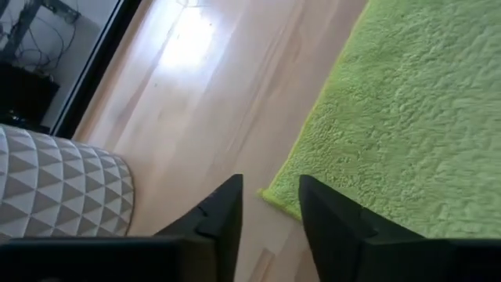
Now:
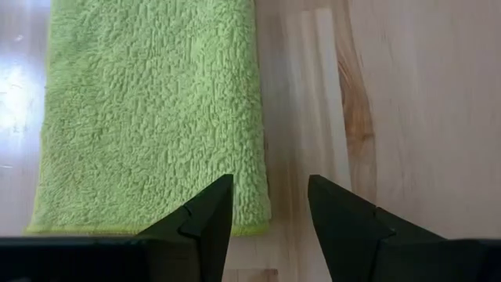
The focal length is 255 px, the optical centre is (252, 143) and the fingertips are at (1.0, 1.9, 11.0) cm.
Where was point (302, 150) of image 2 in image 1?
out of view
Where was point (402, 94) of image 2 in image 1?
out of view
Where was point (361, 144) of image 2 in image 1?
out of view
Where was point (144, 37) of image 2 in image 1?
[464, 72]
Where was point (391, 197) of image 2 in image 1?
out of view
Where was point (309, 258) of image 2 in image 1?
out of view
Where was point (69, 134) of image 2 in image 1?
[336, 133]
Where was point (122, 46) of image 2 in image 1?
[432, 73]
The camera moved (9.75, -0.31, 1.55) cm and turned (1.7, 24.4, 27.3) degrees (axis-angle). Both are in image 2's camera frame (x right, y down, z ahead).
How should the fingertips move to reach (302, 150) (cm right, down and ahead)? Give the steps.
In image 1: out of view, so can't triangulate
Depth ≈ 14.5 cm
Right of the camera = (x − centre x) × depth / focal length = (302 − 252) × 14.5 / 255 = 2.8 cm
Down from the camera = (y − centre y) × depth / focal length = (150 − 143) × 14.5 / 255 = 0.4 cm
Offset = (right, down, depth) − fingertips = (2.8, 0.4, 14.5) − (1.0, 1.9, 11.0) = (1.8, -1.5, 3.5) cm
Would closing now pinch that exact spot? no
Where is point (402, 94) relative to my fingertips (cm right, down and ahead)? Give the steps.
In image 1: out of view, so can't triangulate
Depth ≈ 14.1 cm
Right of the camera = (x − centre x) × depth / focal length = (402 − 252) × 14.1 / 255 = 8.3 cm
Down from the camera = (y − centre y) × depth / focal length = (94 − 143) × 14.1 / 255 = -2.7 cm
Offset = (right, down, depth) − fingertips = (8.3, -2.7, 14.1) − (1.0, 1.9, 11.0) = (7.3, -4.6, 3.1) cm
Would closing now pinch that exact spot? no
